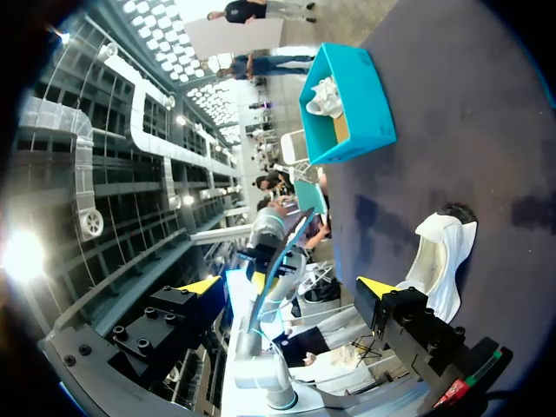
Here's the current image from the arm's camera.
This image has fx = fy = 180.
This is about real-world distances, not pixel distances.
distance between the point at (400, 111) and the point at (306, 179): 397 cm
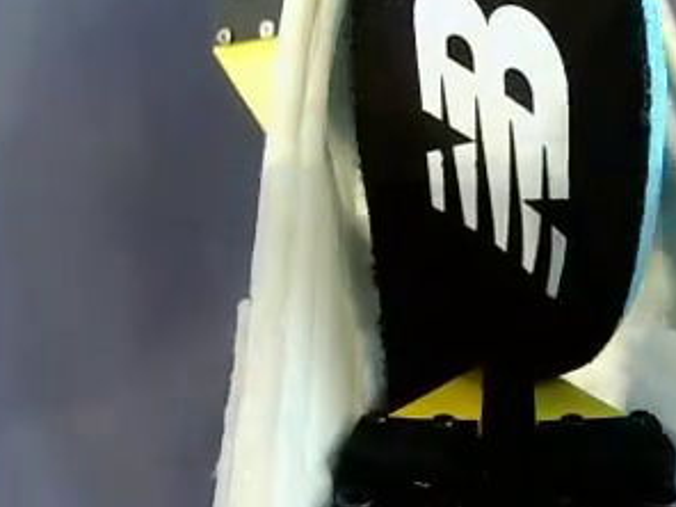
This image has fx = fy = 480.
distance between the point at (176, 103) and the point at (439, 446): 15 cm
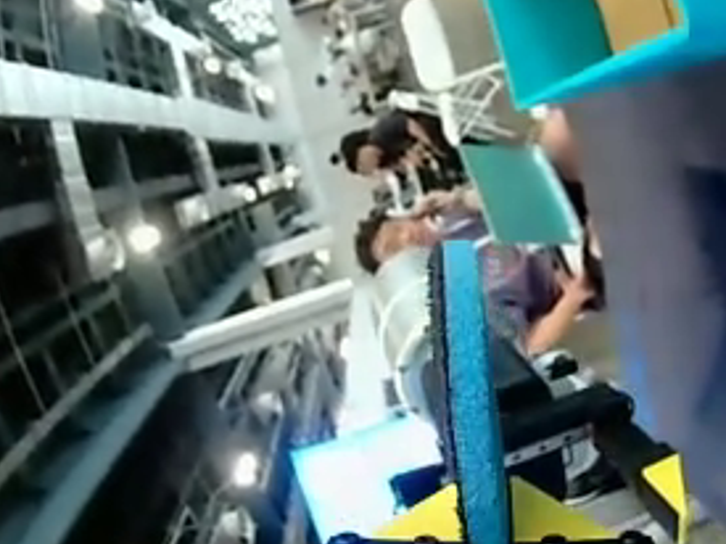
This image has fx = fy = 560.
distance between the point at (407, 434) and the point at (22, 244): 456 cm
